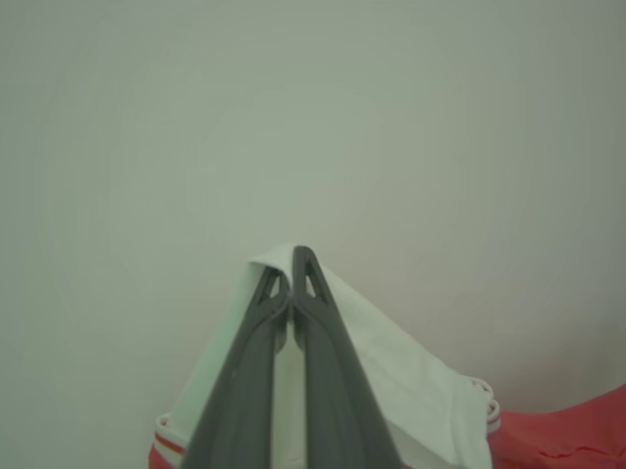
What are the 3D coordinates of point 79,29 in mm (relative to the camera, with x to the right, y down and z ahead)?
(-189, -168, 240)

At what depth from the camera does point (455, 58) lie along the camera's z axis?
352mm

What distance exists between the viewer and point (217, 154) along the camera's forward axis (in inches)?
11.67

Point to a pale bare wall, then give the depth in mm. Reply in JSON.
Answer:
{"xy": [193, 129], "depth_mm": 287}

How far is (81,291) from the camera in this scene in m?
0.233

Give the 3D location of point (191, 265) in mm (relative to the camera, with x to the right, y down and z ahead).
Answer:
(-118, 30, 297)

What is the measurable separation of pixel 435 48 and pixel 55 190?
391 mm

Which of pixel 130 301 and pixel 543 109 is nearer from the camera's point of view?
pixel 130 301

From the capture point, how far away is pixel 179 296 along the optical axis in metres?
0.284

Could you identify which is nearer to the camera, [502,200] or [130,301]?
[130,301]

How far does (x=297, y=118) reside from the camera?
0.312 m

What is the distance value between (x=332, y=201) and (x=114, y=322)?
23.4 cm

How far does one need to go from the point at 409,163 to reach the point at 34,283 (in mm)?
366

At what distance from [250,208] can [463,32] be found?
292mm

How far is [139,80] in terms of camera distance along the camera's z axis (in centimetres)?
26.5

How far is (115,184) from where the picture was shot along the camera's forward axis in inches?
10.47

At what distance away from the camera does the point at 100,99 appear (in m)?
0.257

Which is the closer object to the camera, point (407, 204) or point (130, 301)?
point (130, 301)

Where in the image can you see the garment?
(415, 385)
